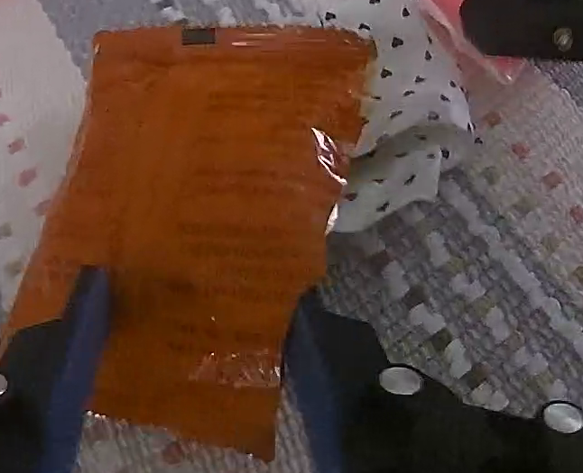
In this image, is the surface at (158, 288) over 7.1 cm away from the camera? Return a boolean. true
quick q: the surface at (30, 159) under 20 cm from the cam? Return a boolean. true
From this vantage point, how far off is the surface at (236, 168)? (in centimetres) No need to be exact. 11
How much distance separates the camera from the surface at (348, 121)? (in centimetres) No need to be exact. 12
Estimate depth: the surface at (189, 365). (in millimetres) 106
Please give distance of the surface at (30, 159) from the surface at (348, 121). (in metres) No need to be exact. 0.09
